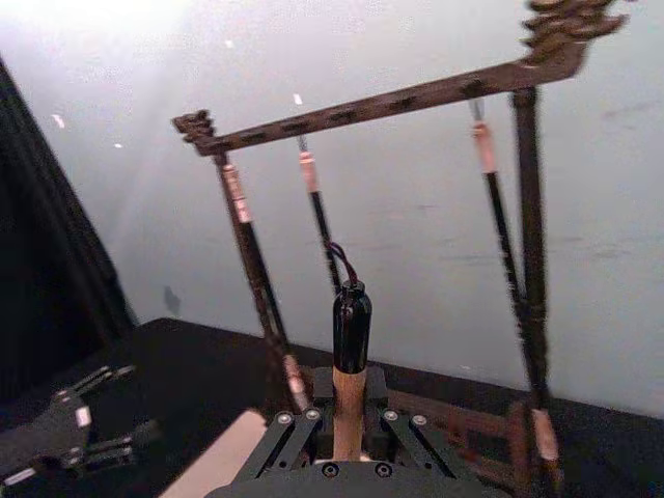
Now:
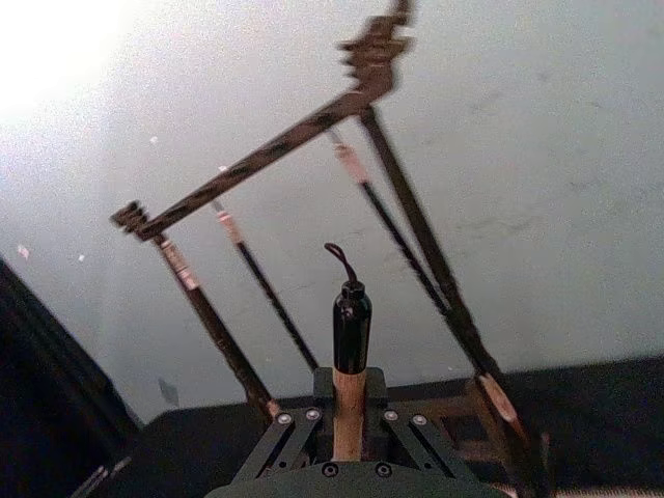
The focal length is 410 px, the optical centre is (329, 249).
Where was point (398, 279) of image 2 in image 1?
[447, 268]
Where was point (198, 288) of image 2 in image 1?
[249, 223]
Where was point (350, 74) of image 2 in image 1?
[525, 41]
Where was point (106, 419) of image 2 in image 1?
[105, 309]
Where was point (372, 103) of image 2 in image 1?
[540, 85]
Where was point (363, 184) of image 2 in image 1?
[490, 173]
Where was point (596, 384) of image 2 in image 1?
[622, 433]
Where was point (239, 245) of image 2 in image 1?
[313, 194]
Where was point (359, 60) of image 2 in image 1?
[548, 28]
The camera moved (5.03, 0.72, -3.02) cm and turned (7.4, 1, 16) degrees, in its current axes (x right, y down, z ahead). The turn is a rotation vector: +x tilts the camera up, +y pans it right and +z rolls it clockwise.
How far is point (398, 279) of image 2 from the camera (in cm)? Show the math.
In image 1: (447, 268)
Lens distortion: small
Without the rotation = (447, 268) rotated by (-7.4, -1, -16) degrees = (448, 288)
Shift in x = 448 - 398 = 50 px
Pixels from centre = 448 - 329 = 119 px
Depth = (focal length × move right - pixels from centre × move ahead) / shift = (410 × 5.03 - 119 × (-3.02)) / 50 = (2062.3 - (-359.38)) / 50 = 2421.68 / 50 = 48.4 cm
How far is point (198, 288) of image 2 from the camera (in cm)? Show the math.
In image 1: (249, 223)
Lens distortion: small
Without the rotation = (249, 223) rotated by (-7.4, -1, -16) degrees = (245, 300)
Shift in x = 245 - 198 = 47 px
Pixels from centre = 245 - 329 = -84 px
Depth = (focal length × move right - pixels from centre × move ahead) / shift = (410 × 5.03 - (-84) × (-3.02)) / 47 = (2062.3 - 253.68) / 47 = 1808.62 / 47 = 38.5 cm
